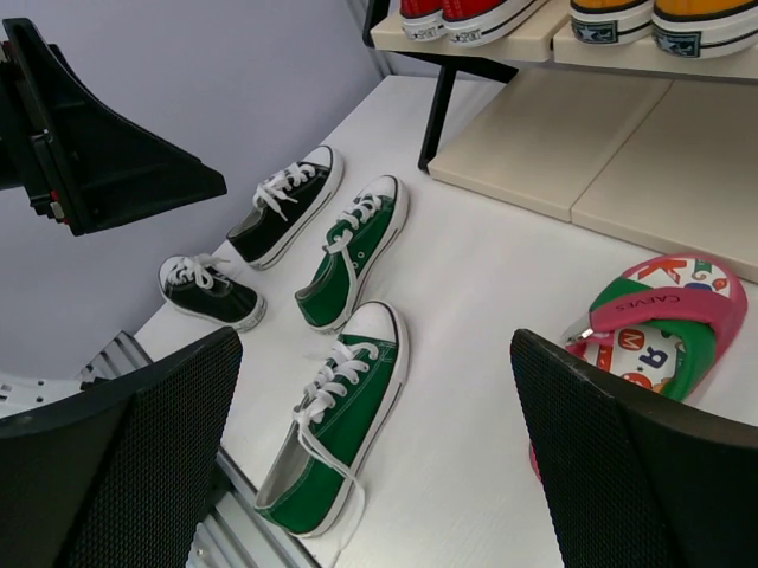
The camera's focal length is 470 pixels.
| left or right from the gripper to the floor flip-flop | right |
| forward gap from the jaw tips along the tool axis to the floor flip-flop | 124 millimetres |
